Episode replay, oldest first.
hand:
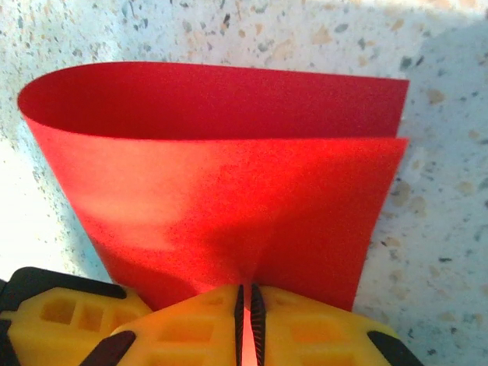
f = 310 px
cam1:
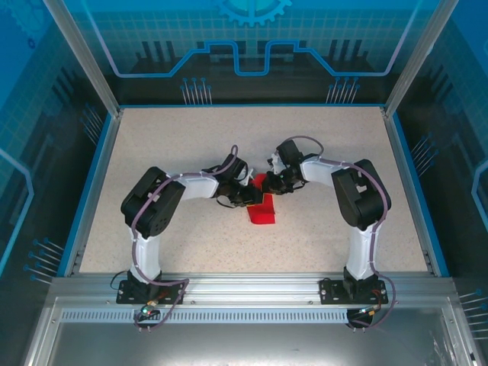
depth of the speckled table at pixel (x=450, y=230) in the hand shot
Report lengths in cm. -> 6.0 centimetres
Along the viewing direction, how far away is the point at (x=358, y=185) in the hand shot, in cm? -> 6.6 centimetres
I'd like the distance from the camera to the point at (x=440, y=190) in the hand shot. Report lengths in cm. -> 5.9 centimetres
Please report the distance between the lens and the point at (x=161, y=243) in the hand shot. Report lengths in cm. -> 9.8 centimetres
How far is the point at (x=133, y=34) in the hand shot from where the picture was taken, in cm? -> 9.6 centimetres
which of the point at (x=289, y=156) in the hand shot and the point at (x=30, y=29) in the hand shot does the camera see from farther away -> The point at (x=30, y=29) in the hand shot
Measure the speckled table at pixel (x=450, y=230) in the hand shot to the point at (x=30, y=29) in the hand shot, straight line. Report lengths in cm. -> 16.7 centimetres
